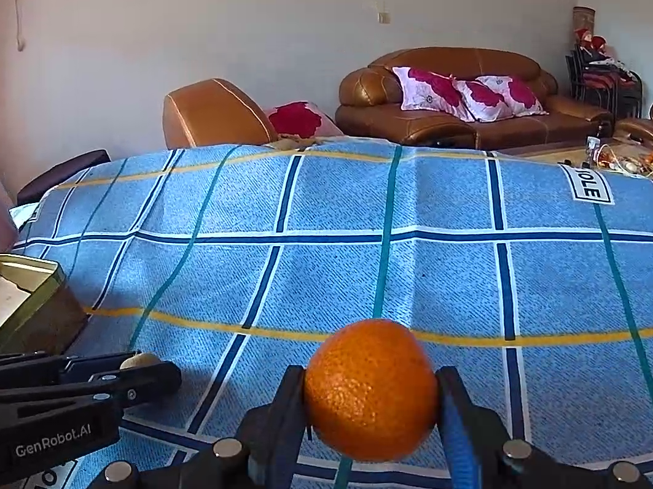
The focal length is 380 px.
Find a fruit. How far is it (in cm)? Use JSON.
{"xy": [369, 386], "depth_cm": 9.8}
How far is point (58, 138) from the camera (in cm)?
167.1
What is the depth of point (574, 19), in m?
2.936
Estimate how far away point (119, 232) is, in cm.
29.4
